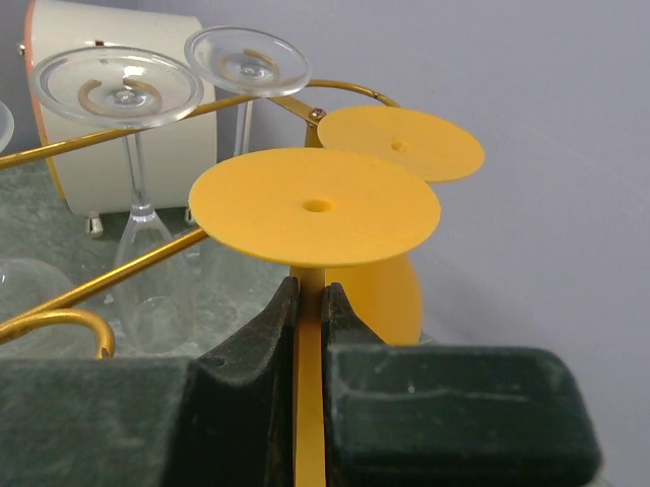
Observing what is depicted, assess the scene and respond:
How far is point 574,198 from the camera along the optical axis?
0.34m

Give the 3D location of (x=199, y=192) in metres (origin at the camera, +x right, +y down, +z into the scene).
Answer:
(-0.039, -0.014, 0.118)

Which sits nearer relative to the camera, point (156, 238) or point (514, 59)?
point (156, 238)

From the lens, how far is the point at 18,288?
201 mm

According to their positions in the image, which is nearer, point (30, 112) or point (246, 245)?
point (246, 245)

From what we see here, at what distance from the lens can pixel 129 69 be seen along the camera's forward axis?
7.47 inches

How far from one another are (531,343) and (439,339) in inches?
4.84

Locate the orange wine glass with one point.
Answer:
(316, 203)

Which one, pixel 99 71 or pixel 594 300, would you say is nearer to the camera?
pixel 99 71

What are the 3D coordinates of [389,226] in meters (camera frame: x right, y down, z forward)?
(0.016, -0.004, 0.112)

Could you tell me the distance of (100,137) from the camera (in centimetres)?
16.6

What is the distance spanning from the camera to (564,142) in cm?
32.2

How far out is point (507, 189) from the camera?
37.2 centimetres

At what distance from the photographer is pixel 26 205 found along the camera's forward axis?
54.2 centimetres

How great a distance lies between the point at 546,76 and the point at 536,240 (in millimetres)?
148

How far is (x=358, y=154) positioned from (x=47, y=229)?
1.765 feet

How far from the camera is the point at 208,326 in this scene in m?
0.47

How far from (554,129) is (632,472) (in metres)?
0.37
